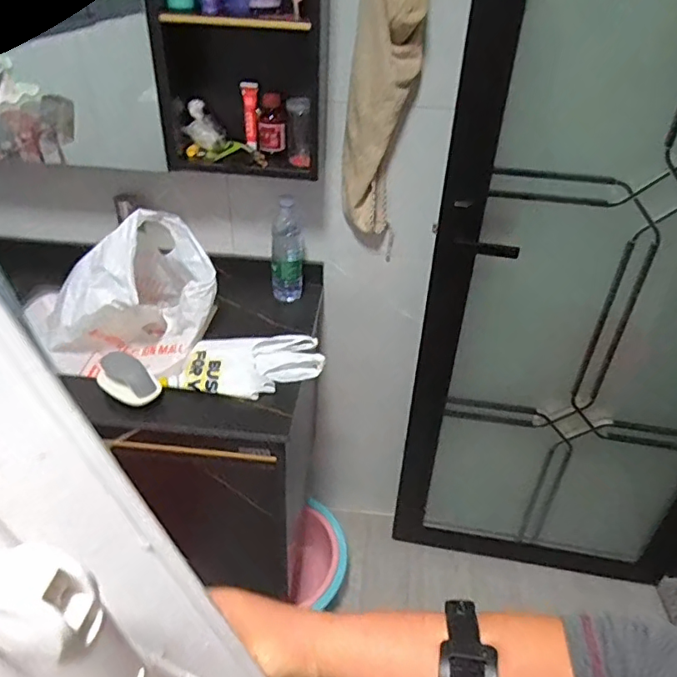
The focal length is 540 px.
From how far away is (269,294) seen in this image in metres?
1.073

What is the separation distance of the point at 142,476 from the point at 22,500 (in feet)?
2.383

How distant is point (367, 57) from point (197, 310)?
49.0 cm

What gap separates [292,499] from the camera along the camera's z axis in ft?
4.364

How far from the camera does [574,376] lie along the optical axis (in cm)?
108.4

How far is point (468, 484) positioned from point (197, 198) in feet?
2.985

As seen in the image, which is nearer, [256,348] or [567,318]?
[256,348]

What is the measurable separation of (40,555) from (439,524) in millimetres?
1339

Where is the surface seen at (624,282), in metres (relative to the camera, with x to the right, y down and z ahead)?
(0.514, -0.101, 0.969)

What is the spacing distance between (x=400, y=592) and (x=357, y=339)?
682mm

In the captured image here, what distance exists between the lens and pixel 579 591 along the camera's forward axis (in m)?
1.381

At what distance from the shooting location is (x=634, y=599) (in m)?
1.366

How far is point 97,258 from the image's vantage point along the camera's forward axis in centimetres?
87.0

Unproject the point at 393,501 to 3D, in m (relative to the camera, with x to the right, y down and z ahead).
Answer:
(0.143, 0.426, 1.411)

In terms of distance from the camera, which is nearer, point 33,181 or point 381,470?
point 33,181

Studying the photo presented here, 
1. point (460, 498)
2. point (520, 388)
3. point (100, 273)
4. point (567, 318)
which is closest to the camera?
point (100, 273)

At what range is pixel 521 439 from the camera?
120.9 centimetres

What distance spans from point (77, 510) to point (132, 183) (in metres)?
1.058

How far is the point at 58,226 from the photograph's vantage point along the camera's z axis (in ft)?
3.738

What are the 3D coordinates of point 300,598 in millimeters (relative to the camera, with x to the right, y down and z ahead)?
(-91, 620, 1287)

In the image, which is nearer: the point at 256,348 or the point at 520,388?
the point at 256,348

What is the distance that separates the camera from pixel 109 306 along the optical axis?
2.839ft

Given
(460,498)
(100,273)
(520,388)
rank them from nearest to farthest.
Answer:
(100,273)
(520,388)
(460,498)
